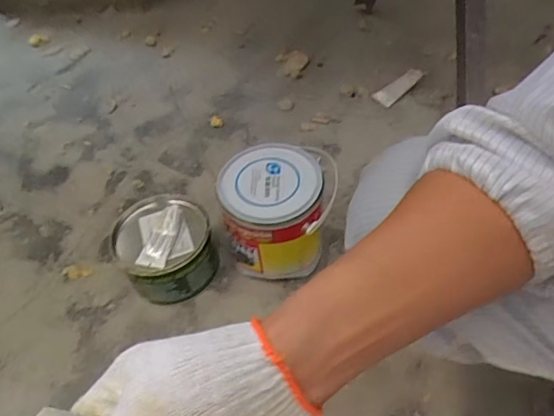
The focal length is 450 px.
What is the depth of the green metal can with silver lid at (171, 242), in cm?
73.4
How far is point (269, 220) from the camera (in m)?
0.65
